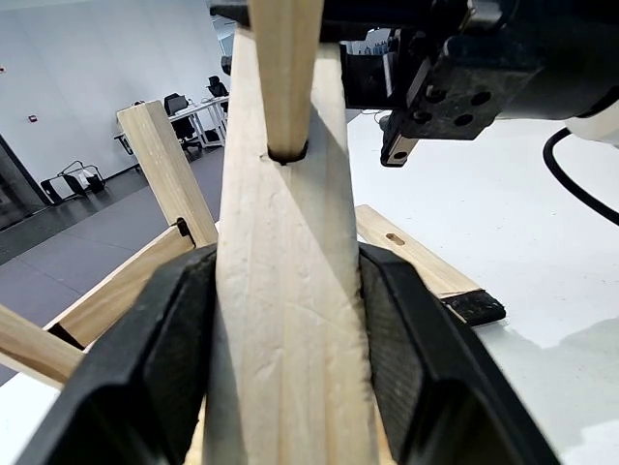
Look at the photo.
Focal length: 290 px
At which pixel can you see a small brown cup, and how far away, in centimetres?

The camera can't see the small brown cup from here.

At which pixel can you see a dark notch, and how far away, in centimetres?

column 286, row 153, 8.7 cm

